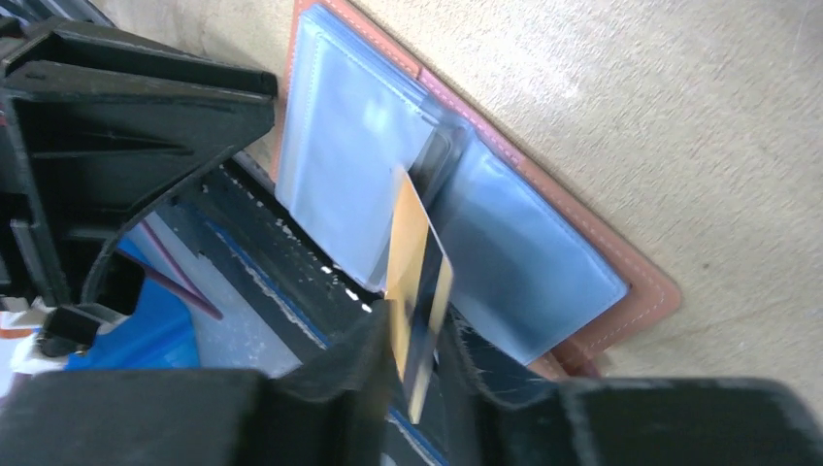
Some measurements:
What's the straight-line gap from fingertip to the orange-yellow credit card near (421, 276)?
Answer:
Roughly 3.5 centimeters.
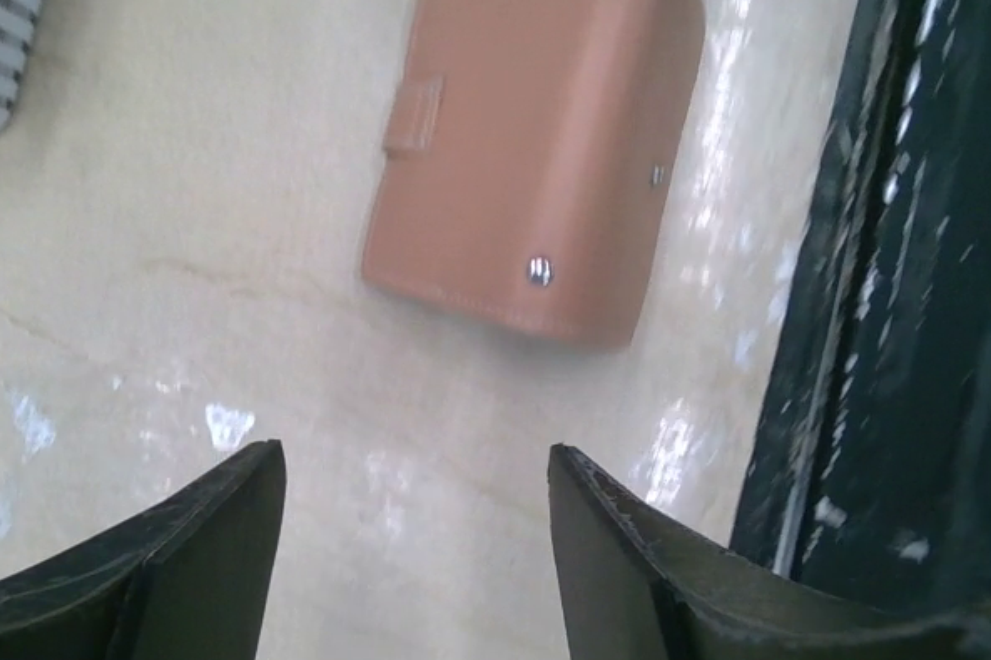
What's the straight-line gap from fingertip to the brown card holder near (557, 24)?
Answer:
Roughly 11.2 centimeters.
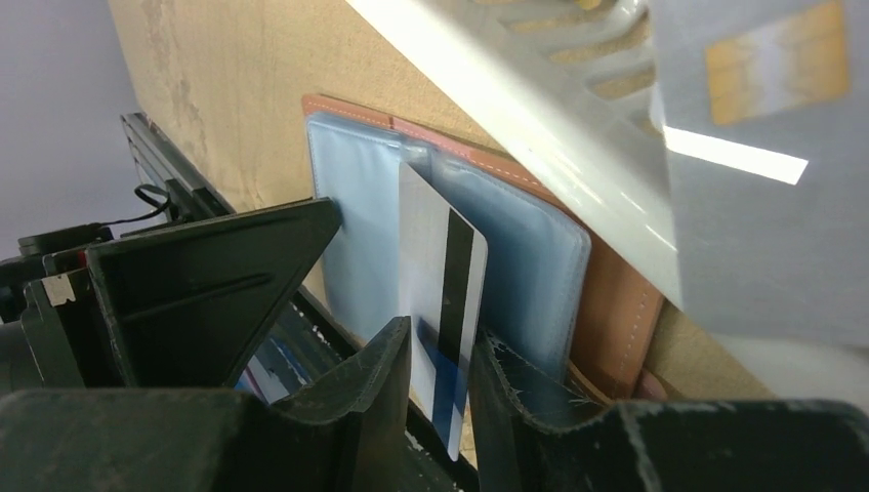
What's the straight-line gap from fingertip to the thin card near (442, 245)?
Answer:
Roughly 3.5 centimeters.
